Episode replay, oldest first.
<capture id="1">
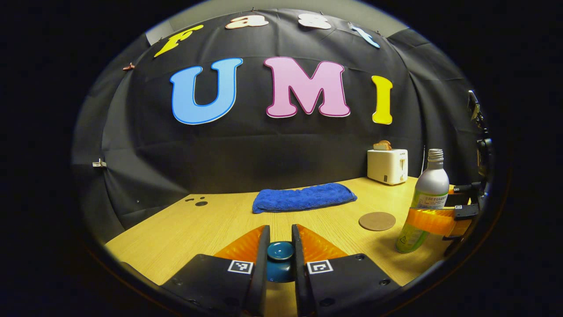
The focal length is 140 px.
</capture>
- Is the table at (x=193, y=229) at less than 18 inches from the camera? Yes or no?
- yes
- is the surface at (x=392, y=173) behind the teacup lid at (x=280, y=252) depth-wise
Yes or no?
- yes
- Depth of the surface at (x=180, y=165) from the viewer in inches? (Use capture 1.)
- roughly 20.2 inches
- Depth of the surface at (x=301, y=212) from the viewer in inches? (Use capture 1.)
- roughly 16.0 inches
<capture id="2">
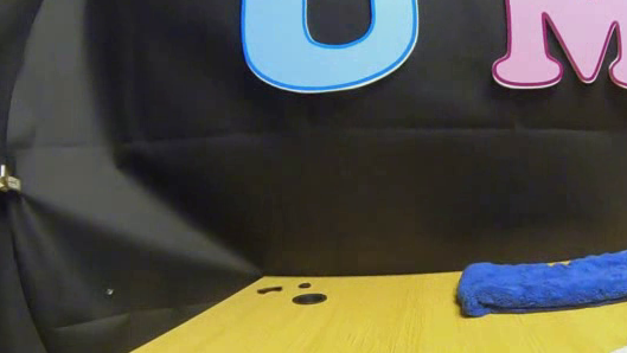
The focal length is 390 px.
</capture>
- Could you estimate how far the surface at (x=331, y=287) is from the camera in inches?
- roughly 25.4 inches
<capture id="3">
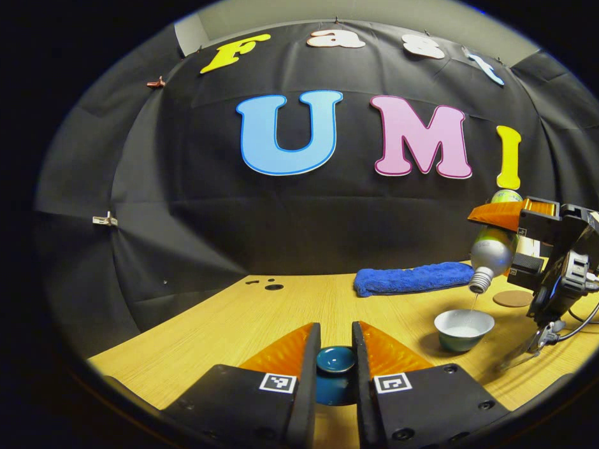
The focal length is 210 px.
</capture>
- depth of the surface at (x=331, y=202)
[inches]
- roughly 23.7 inches
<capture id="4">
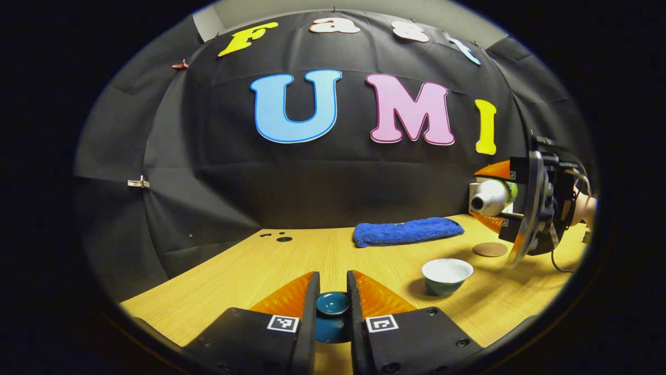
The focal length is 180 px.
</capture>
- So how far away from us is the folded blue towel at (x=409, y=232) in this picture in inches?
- roughly 19.1 inches
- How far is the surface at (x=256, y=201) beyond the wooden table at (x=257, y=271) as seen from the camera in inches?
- roughly 12.4 inches
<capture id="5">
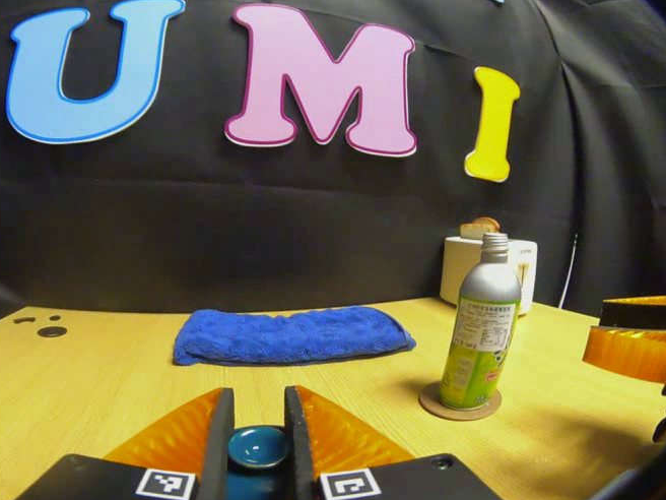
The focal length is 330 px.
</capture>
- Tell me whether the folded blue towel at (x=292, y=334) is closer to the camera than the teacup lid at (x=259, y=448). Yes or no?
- no
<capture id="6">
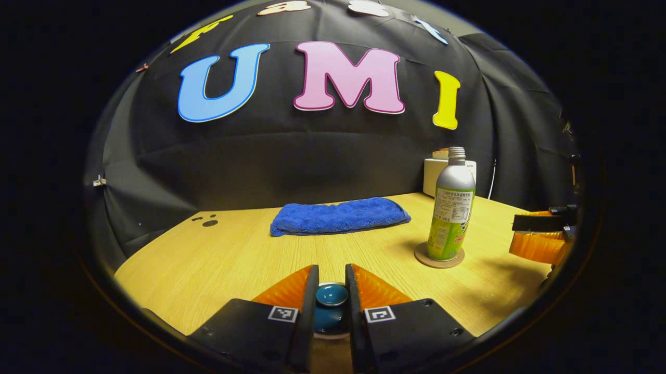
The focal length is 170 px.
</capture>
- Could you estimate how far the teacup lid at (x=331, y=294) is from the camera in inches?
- roughly 4.1 inches
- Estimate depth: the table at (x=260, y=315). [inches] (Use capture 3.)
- roughly 14.9 inches
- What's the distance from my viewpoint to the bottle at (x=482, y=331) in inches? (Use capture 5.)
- roughly 10.8 inches
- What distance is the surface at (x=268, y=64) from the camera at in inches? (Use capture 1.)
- roughly 17.3 inches
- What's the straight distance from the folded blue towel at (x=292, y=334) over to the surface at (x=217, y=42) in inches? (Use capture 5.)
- roughly 21.7 inches
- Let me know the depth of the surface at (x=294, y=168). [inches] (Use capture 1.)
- roughly 24.0 inches
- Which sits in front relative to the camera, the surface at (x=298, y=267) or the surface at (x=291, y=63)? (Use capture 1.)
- the surface at (x=298, y=267)
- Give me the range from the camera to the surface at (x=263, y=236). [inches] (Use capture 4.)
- roughly 23.8 inches
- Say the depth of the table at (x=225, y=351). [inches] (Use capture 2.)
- roughly 15.3 inches
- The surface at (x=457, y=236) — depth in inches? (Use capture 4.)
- roughly 17.1 inches
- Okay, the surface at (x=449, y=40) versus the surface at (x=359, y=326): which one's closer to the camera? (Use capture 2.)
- the surface at (x=359, y=326)
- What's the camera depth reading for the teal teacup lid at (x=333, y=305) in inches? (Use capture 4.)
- roughly 3.8 inches
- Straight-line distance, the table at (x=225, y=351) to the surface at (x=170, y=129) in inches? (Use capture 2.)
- roughly 17.1 inches
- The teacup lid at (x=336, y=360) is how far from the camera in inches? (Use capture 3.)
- roughly 3.8 inches
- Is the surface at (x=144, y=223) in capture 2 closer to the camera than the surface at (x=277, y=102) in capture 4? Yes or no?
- no
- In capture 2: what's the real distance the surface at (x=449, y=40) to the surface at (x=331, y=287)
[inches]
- roughly 19.9 inches
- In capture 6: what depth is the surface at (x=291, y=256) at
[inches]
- roughly 11.2 inches
